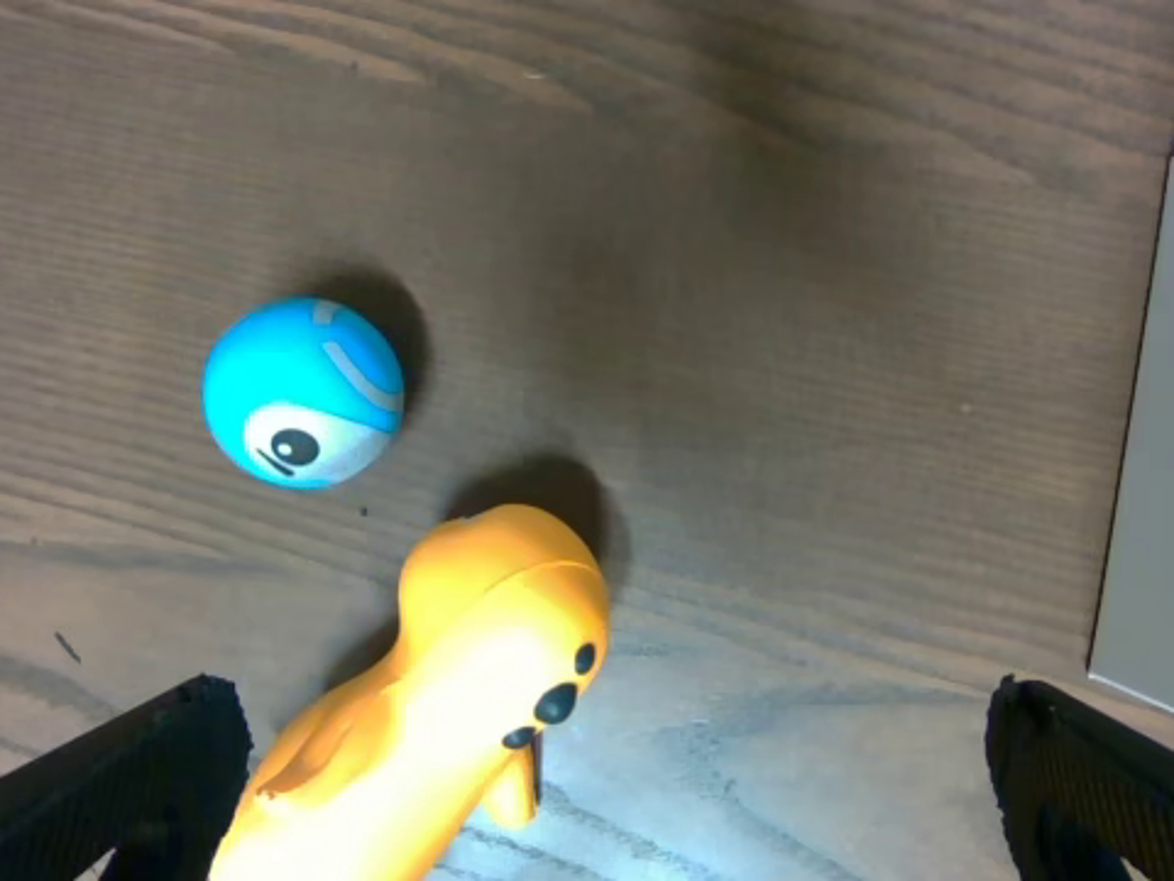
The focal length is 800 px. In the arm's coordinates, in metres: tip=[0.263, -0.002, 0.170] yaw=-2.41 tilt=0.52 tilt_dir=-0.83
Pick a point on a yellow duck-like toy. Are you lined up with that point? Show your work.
Yellow duck-like toy: at (402, 754)
Going straight down, the gripper lands at: (605, 590)
Gap right in the image ~ -0.054 m
Gap up in the image ~ -0.043 m
Image right, in the arm's axes = (cos(yaw), sin(yaw)) = (cos(-2.41), sin(-2.41)) = (-0.744, -0.668)
Image up, in the arm's axes = (-sin(yaw), cos(yaw)) = (0.668, -0.744)
Move = gap right * image right + gap up * image up = -0.054 * (-0.744, -0.668) + (-0.043) * (0.668, -0.744) = (0.011, 0.068) m
Target = tip + move = (0.263, -0.002) + (0.011, 0.068) = (0.274, 0.066) m
Distance to move = sqrt(0.011**2 + 0.068**2) = 0.069 m
Lined up (within 0.02 m)? 0.069 >= 0.02, so no
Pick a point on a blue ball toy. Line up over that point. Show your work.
Blue ball toy: at (304, 387)
Going straight down, the gripper lands at: (605, 590)
Gap right in the image ~ -0.086 m
Gap up in the image ~ 0.056 m
Image right, in the arm's axes = (cos(yaw), sin(yaw)) = (cos(-2.41), sin(-2.41)) = (-0.744, -0.668)
Image up, in the arm's axes = (-sin(yaw), cos(yaw)) = (0.668, -0.744)
Move = gap right * image right + gap up * image up = -0.086 * (-0.744, -0.668) + 0.056 * (0.668, -0.744) = (0.101, 0.016) m
Target = tip + move = (0.263, -0.002) + (0.101, 0.016) = (0.364, 0.014) m
Distance to move = sqrt(0.101**2 + 0.016**2) = 0.102 m
Lined up before the move (within 0.02 m)? 0.102 >= 0.02, so no
